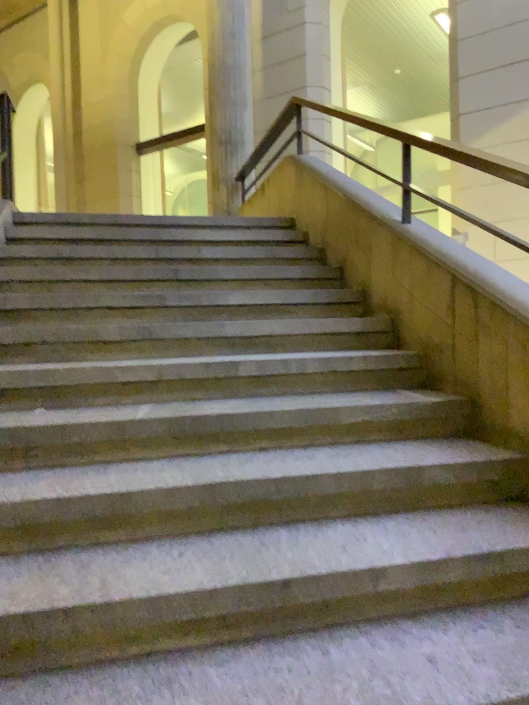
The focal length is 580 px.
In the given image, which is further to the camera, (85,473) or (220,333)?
(220,333)

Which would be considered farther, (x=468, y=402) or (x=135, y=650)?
(x=468, y=402)

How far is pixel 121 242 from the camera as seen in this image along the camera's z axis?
3.61 metres

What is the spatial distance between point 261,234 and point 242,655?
3064 mm

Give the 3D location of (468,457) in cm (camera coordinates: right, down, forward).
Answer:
(67, 37, 192)

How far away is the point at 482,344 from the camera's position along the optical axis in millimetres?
2131

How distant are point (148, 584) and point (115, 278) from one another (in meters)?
2.01

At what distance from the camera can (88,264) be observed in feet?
10.5

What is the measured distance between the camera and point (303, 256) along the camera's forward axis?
12.2ft

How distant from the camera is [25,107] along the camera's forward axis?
411 cm

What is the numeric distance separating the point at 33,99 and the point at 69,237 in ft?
4.01

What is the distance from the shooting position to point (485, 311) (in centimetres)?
211

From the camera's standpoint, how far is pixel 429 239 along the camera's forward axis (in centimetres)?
270

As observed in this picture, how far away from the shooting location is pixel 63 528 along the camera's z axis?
1604 mm

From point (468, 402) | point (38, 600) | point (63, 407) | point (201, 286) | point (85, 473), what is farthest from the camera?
point (201, 286)

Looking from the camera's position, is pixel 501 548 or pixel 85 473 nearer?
pixel 501 548

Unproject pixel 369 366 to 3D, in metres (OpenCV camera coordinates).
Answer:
(0.46, 0.09, 2.57)

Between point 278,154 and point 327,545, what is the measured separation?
12.5 ft

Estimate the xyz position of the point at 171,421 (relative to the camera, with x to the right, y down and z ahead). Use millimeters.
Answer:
(-316, 262, 2000)

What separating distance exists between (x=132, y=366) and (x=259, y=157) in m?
3.18

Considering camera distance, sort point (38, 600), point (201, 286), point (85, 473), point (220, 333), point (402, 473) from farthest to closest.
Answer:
point (201, 286)
point (220, 333)
point (402, 473)
point (85, 473)
point (38, 600)

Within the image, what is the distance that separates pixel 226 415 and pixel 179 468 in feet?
1.24

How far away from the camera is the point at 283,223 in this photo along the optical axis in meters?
4.28
